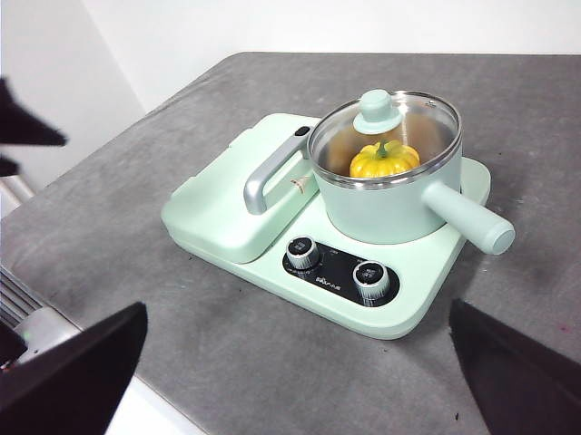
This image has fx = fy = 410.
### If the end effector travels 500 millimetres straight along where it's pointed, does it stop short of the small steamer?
No.

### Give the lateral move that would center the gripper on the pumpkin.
Right by 94 millimetres.

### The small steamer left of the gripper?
No.

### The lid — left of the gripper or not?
No.

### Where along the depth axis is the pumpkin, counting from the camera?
450 millimetres.

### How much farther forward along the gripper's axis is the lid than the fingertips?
346 millimetres.

